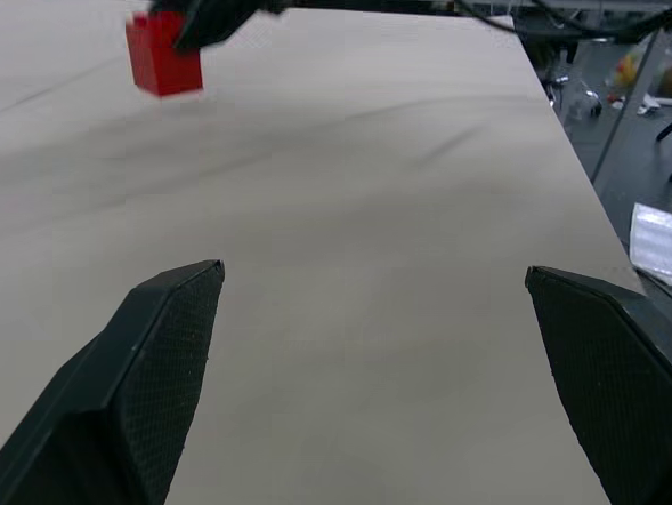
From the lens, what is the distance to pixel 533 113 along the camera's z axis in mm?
346

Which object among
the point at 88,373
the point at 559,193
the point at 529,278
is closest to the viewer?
the point at 88,373

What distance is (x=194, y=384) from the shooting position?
0.082 m

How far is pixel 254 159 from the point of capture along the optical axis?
275 mm

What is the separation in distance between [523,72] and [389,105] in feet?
0.555

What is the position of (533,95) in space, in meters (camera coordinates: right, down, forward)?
(0.169, -0.135, 0.379)

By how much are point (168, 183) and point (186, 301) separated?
19.2cm

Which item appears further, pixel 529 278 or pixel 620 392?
pixel 529 278

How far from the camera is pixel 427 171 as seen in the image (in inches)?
10.47

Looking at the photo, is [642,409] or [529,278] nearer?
[642,409]

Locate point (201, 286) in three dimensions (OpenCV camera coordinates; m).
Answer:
(-0.026, 0.007, 0.088)

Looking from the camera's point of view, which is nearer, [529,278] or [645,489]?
[645,489]

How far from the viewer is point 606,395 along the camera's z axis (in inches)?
2.80

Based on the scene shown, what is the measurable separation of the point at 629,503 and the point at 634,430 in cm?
1.1

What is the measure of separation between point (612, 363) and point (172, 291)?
72mm

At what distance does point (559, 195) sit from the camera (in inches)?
9.70

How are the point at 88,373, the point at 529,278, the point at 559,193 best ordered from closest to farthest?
the point at 88,373 < the point at 529,278 < the point at 559,193

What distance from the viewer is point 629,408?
0.066 metres

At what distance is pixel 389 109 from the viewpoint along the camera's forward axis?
34.8 centimetres

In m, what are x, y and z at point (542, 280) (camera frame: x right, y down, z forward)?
(0.045, 0.006, 0.097)

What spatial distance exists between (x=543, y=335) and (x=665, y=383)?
3.6cm

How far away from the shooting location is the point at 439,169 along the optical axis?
0.882ft

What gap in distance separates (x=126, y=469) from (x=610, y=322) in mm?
76
